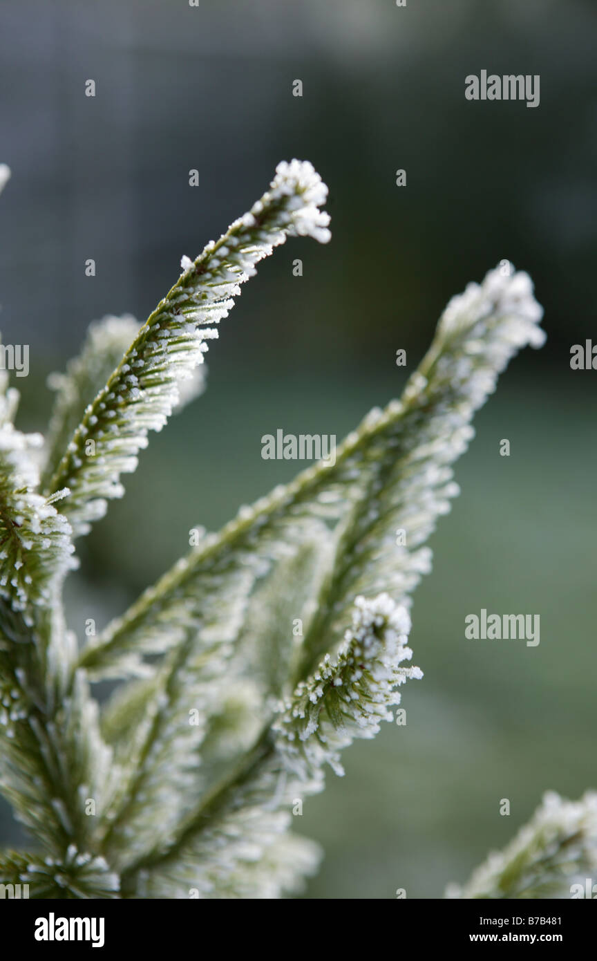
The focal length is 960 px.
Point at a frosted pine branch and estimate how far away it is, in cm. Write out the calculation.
Position in the image: (358, 485)
Endpoints: (97, 674), (538, 316)
Size in the image = sqrt((538 - 97)^2 + (674 - 316)^2) = 568 px
Actual size: about 12.0 cm
Distance = focal length * actual size / size in the image = 960 * 12.0 / 568 = 20.3 cm
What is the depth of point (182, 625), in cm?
20.9
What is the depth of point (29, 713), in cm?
19.7
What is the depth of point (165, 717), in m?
0.21
